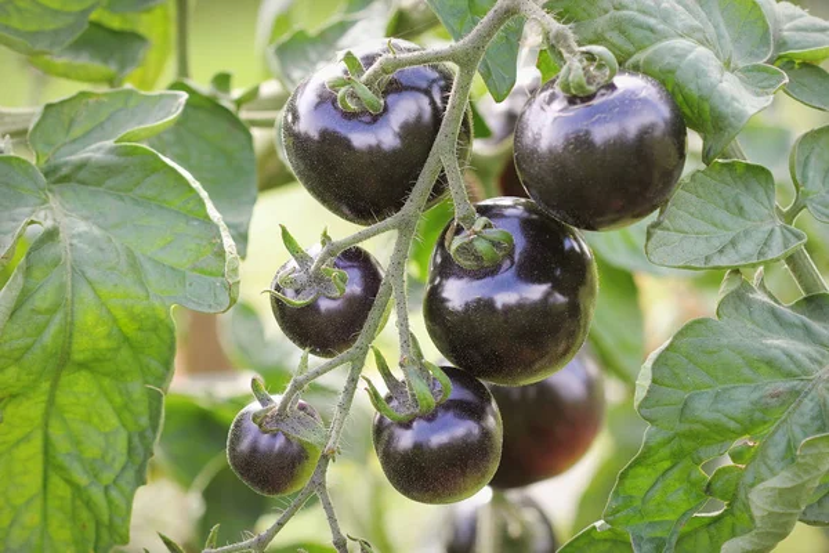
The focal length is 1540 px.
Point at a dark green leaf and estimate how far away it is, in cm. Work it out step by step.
Position in the image: (214, 158)
Edge pixels: (177, 83), (246, 250)
Span in the image = sqrt((246 - 177)^2 + (250 - 83)^2) = 181 px
True span: about 6.4 cm
Distance from the camera = focal length * true span / span in the image = 1540 * 6.4 / 181 = 54.5 cm
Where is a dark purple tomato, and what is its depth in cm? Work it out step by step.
Position in the image: (368, 140)
Edge pixels: (300, 181), (452, 80)
Span in the image = sqrt((452 - 300)^2 + (181 - 80)^2) = 182 px
True span: about 4.8 cm
Distance from the camera = focal length * true span / span in the image = 1540 * 4.8 / 182 = 40.6 cm
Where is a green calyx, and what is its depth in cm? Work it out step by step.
Position in the image: (409, 390)
Edge pixels: (369, 393), (451, 386)
Span in the image = sqrt((451 - 369)^2 + (393 - 386)^2) = 82 px
True span: about 2.1 cm
Distance from the camera = focal length * true span / span in the image = 1540 * 2.1 / 82 = 39.4 cm
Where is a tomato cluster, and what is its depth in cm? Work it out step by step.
Position in the image: (485, 302)
Edge pixels: (394, 484), (551, 82)
Span in the image = sqrt((551 - 394)^2 + (484 - 82)^2) = 432 px
True span: about 11.3 cm
Distance from the camera = focal length * true span / span in the image = 1540 * 11.3 / 432 = 40.3 cm
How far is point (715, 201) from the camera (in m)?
0.414
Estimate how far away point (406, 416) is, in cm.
39.8
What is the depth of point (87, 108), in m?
0.491
